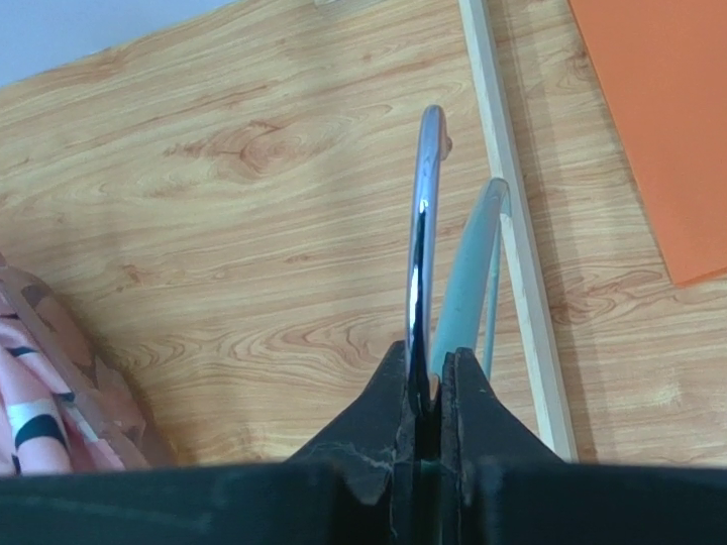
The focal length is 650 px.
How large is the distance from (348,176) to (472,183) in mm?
111

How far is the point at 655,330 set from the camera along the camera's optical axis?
0.438 metres

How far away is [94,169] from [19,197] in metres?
0.105

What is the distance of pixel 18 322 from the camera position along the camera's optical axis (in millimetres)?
584

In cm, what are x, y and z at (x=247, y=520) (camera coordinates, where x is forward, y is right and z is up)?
(3.4, -0.6, -1.3)

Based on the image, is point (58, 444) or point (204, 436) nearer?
point (58, 444)

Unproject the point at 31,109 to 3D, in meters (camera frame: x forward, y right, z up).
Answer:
(0.750, -0.355, 0.176)

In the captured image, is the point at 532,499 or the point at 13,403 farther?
the point at 13,403

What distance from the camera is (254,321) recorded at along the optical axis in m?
0.587

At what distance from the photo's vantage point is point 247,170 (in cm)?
61.3

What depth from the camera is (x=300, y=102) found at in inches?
23.51

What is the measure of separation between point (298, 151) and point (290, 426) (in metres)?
0.239

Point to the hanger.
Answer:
(464,275)

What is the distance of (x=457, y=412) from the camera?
100 millimetres

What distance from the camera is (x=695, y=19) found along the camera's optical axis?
0.409m

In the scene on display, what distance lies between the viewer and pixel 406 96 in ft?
1.808

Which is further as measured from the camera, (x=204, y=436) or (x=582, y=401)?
(x=204, y=436)

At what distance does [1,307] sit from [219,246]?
19.1cm
